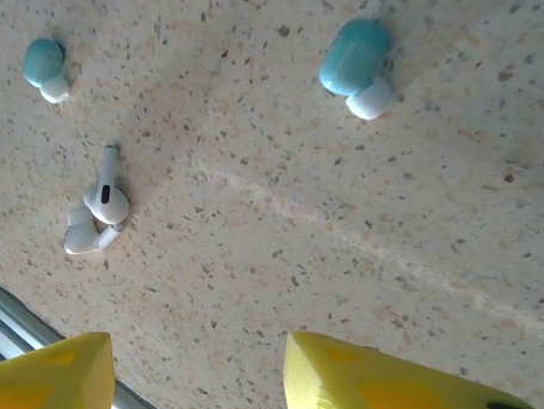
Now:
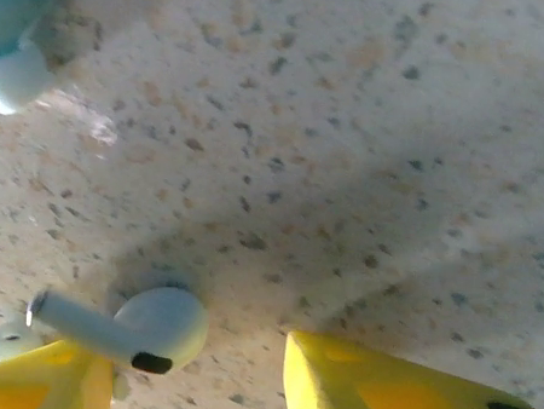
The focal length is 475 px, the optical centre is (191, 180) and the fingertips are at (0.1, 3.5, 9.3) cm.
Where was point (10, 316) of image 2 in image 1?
[75, 203]
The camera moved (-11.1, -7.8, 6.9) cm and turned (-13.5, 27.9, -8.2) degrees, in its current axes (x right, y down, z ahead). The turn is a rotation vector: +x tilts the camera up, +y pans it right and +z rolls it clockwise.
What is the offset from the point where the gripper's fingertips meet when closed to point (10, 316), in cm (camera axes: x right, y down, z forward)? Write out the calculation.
In image 1: (75, 203)
Lens distortion: small
Corrected for the turn = (75, 203) rotated by (13.5, -27.9, 8.2) degrees = (-232, 34)
Disparity in y = 34 − 316 = -282 px
Pixels from centre = 34 − 180 = -146 px
Depth = (focal length × move down − pixels from centre × move ahead) ÷ disparity = (475 × (-7.8) − (-146) × 6.9) ÷ (-282) = (-3705 − (-1007.4)) ÷ (-282) = -2697.6 ÷ (-282) = 9.6 cm
Right of the camera = (x − centre x) × depth ÷ focal length = (10 − 191) × 9.6 ÷ 475 = -3.7 cm
Down from the camera = (y − centre y) × depth ÷ focal length = (316 − 180) × 9.6 ÷ 475 = 2.7 cm
Offset = (right, down, depth) − fingertips = (-3.7, 2.7, 9.6) − (0.1, 3.5, 9.3) = (-3.8, -0.8, 0.3) cm
Is that point where the fingertips would close? maybe
